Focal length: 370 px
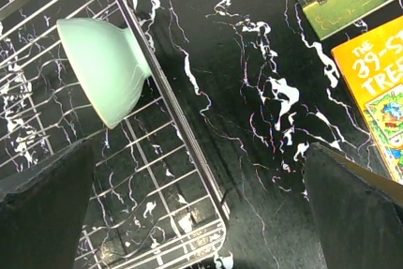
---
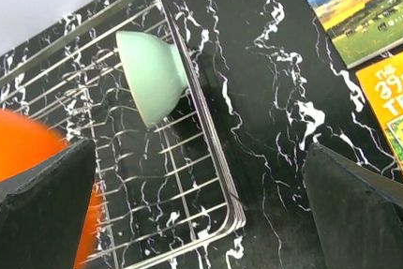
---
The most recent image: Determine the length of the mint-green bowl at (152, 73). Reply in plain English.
The physical length of the mint-green bowl at (152, 73) comes to roughly 0.098 m.

